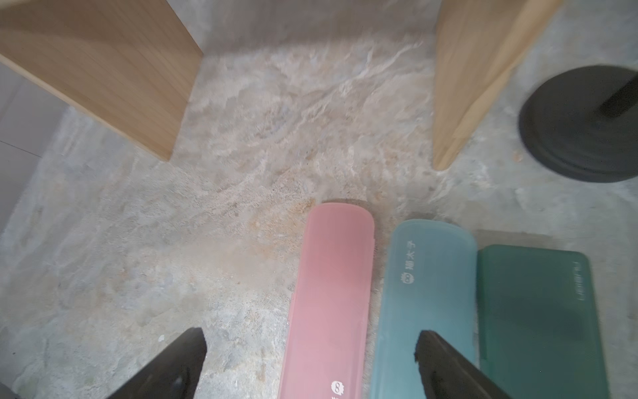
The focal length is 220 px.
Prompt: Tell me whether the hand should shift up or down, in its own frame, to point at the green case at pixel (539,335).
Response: down

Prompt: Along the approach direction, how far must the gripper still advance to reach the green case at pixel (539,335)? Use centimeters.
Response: 5.7 centimeters

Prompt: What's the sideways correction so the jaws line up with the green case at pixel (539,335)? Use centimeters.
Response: right by 18.2 centimeters

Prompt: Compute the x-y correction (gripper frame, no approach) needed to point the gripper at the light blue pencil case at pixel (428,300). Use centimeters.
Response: right by 10.8 centimeters and down by 7.1 centimeters

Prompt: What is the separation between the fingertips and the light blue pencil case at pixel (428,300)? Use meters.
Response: 0.156 meters

